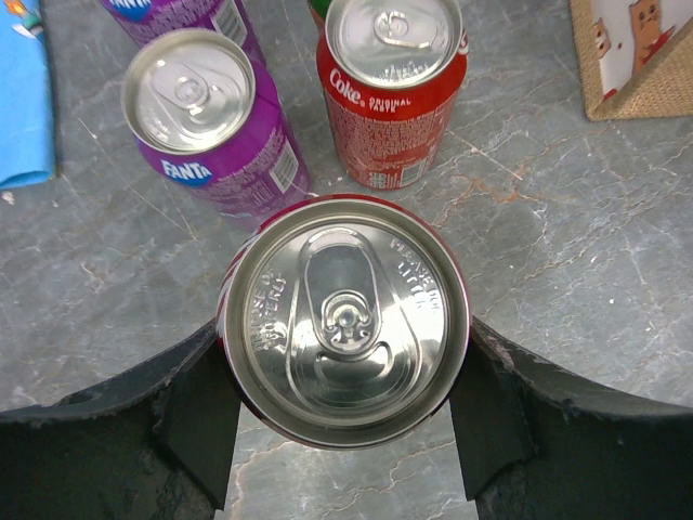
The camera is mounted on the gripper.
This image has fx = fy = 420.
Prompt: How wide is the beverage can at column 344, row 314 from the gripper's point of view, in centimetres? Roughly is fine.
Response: 6

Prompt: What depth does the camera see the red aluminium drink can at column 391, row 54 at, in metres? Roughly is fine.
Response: 0.16

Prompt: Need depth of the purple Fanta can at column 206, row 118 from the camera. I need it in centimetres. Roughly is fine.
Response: 16

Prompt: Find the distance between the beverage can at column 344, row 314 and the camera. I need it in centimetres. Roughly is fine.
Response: 9

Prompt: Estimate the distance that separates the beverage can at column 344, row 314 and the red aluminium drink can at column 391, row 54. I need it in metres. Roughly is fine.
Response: 0.12

